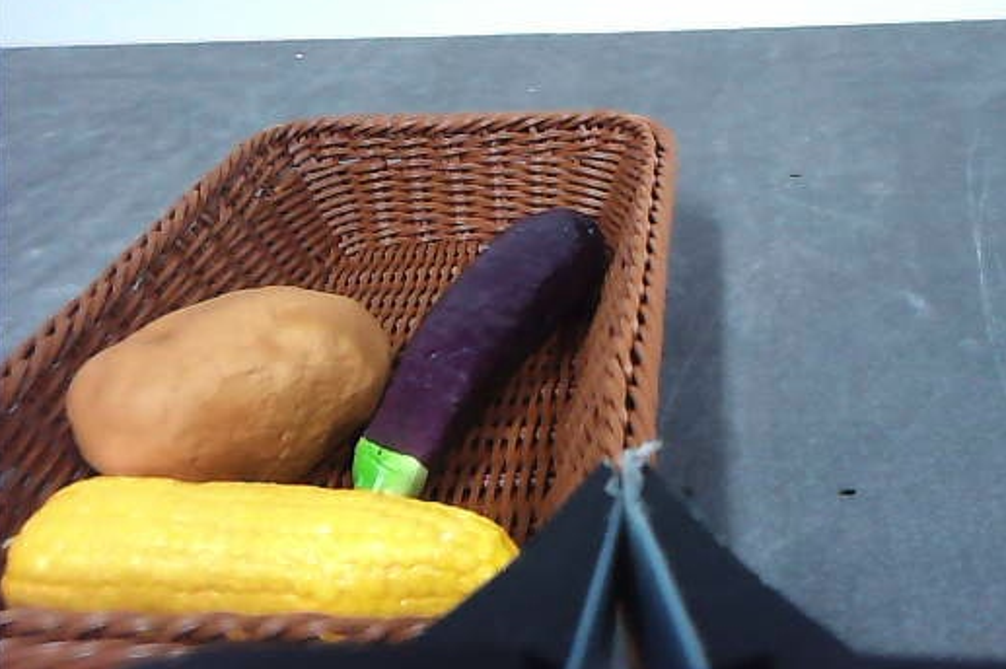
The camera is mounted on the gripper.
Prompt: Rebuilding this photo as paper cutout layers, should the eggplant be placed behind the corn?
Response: Yes.

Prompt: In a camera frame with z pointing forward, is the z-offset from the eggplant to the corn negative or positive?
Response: Negative.

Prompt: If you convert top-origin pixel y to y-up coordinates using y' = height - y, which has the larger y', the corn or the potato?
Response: The potato.

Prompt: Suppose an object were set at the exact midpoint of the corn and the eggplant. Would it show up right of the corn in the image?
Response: Yes.

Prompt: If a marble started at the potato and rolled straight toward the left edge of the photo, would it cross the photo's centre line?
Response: No.

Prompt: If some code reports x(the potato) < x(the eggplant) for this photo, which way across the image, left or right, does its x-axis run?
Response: Right.

